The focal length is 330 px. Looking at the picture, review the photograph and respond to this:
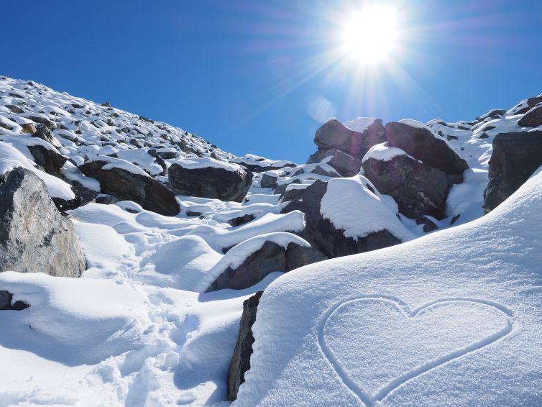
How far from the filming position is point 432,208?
12373 mm

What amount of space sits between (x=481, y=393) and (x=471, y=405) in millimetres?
103

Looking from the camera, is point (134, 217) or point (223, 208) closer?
point (134, 217)

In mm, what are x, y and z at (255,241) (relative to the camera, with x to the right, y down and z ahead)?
(-356, 882, 7630)

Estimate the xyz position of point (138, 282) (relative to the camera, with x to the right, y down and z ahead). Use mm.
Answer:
(-2805, 1665, 7015)

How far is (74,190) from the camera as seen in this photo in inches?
551

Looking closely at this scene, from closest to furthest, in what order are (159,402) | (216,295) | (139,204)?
(159,402) → (216,295) → (139,204)

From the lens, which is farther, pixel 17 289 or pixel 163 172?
pixel 163 172

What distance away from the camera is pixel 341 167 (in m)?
24.8

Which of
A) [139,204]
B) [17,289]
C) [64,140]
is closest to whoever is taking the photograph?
[17,289]

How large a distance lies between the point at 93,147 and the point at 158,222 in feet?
70.6

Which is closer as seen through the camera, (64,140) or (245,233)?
(245,233)

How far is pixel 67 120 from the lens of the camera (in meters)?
38.5

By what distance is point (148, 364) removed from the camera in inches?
155

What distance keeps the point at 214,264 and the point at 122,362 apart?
13.1 ft

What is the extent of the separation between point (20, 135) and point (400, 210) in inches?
671

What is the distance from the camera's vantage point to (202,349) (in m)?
4.13

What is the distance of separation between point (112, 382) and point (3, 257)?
318 centimetres

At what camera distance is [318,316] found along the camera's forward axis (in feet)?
9.83

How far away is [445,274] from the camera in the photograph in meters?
3.11

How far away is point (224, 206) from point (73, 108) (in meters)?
43.7

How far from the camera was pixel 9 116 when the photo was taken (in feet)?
84.1

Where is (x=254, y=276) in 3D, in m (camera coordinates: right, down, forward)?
(-0.37, 1.58, 7.19)
